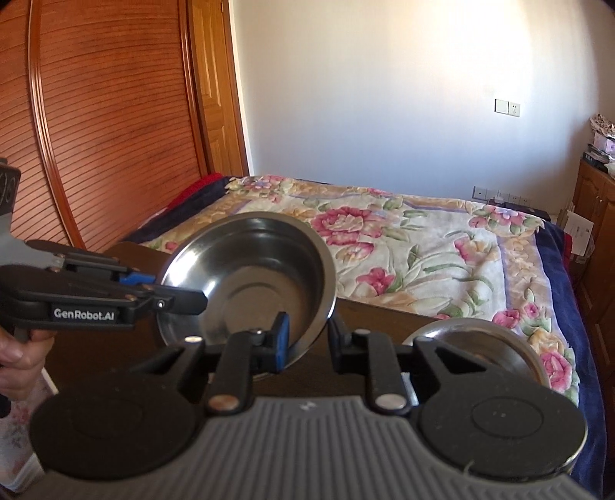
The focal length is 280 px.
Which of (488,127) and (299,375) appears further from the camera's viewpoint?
(488,127)

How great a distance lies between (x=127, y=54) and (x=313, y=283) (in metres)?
1.13

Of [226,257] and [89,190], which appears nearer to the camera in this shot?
[226,257]

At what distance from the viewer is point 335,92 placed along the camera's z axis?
1.67m

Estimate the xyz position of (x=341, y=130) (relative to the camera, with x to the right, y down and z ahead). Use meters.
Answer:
(0.209, -0.826, 1.808)

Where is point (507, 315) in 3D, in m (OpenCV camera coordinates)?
(0.487, 0.155, 0.568)

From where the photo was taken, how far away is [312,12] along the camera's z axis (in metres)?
1.40

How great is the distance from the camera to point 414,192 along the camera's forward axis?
1.81 meters

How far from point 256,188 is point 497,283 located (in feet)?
3.43

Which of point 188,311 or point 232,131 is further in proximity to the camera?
point 232,131

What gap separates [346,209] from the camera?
1086 mm

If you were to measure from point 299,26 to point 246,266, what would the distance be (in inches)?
79.76

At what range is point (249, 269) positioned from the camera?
7.50 inches

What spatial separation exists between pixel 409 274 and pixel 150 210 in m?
0.97

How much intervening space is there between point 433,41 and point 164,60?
145.9 centimetres

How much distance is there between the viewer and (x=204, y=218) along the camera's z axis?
1.03 metres

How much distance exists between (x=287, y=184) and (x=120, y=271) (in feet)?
3.92

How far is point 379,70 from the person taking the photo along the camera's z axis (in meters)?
1.48

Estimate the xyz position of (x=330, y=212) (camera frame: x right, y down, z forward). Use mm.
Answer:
(77, -153, 1073)

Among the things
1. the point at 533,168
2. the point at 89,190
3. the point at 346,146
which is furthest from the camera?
the point at 346,146

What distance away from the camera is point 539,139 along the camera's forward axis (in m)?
1.22

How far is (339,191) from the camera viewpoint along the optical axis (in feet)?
4.02

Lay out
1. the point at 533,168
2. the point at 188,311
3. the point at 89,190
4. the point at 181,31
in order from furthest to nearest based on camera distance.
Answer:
the point at 533,168
the point at 181,31
the point at 89,190
the point at 188,311
